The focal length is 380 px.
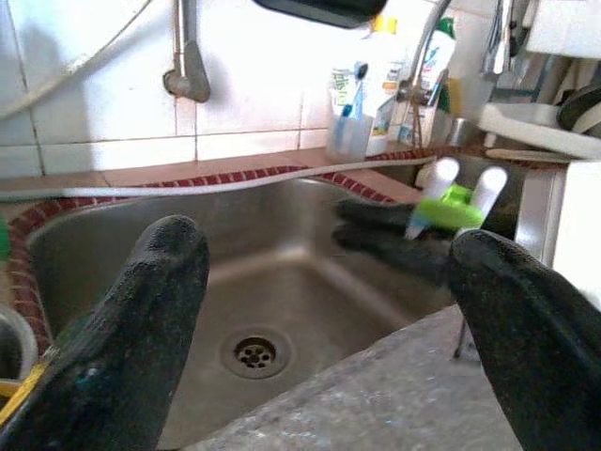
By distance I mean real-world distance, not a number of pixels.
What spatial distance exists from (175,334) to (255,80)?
543mm

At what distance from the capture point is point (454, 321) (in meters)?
0.258

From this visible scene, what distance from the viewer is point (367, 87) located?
2.074 feet

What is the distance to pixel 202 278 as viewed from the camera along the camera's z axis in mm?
95

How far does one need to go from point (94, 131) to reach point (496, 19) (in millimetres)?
591

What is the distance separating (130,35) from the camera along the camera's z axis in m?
0.435

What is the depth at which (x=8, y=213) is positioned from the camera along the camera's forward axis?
0.354 meters

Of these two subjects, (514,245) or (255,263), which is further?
(255,263)

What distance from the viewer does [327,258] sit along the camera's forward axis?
1.948 feet

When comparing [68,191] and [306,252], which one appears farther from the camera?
[306,252]

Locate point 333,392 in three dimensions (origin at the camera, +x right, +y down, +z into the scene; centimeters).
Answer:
(1.6, 8.8, 19.8)

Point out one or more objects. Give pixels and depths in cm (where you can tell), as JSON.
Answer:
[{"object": "small white-and-green clip", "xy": [452, 199]}, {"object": "sink drain", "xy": [251, 353], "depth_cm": 45.5}]

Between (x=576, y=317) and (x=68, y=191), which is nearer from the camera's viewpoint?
(x=576, y=317)

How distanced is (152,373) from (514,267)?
0.238 feet

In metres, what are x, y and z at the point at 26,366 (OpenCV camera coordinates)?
(-0.134, 0.069, 0.182)

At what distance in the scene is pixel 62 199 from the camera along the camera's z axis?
395 millimetres

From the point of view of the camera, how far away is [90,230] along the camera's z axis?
41.0cm

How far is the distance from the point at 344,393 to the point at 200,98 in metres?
0.377
